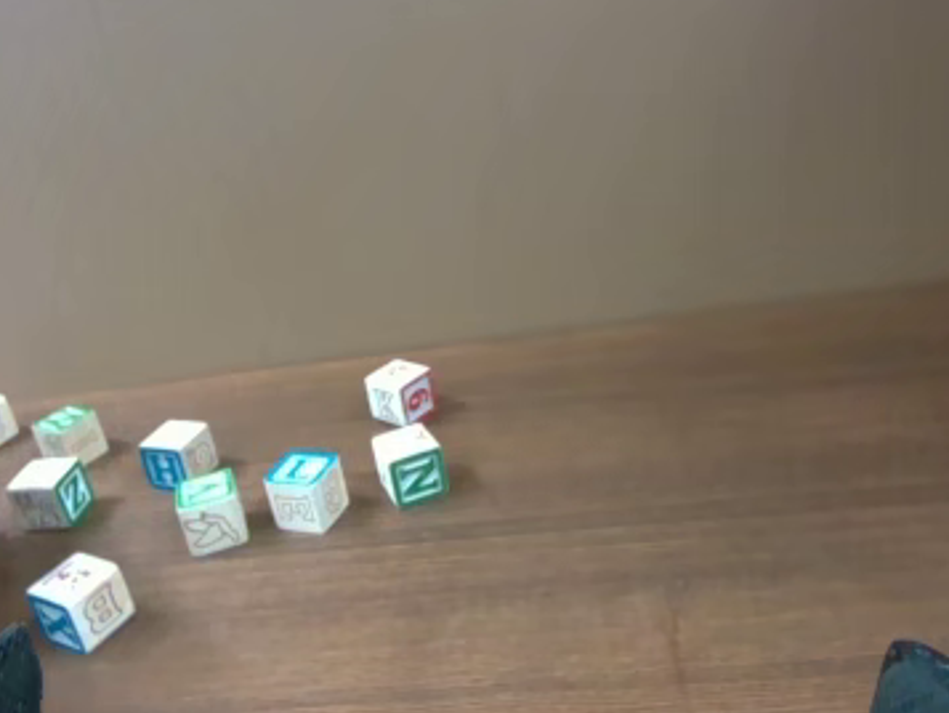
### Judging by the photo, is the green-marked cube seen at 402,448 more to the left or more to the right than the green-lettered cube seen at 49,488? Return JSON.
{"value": "right"}

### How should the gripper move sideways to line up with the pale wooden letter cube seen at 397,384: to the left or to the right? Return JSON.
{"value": "left"}

